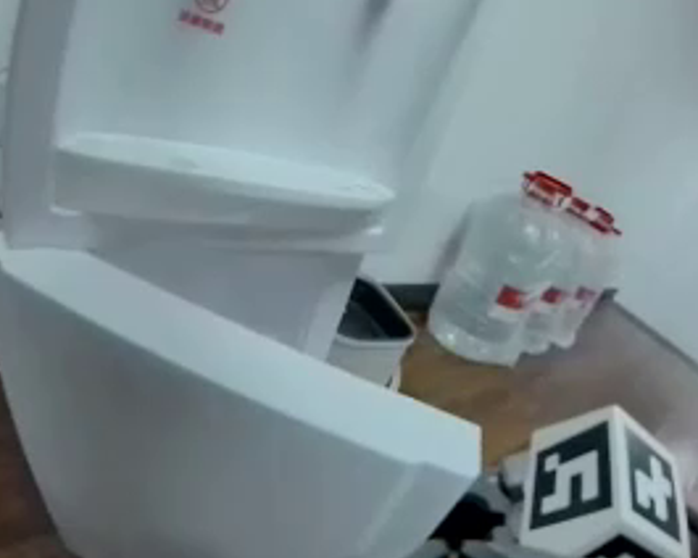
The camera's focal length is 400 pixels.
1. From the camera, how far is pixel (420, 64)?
The depth is 12 inches.
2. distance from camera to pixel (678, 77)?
Looks like 47 inches.
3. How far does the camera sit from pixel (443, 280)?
Approximately 42 inches.
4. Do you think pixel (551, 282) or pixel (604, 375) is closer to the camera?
I'd say pixel (551, 282).
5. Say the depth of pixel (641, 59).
The camera is 42 inches from pixel (641, 59).
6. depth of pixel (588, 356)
Close to 52 inches.
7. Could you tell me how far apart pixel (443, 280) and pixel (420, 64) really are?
I get 32 inches.
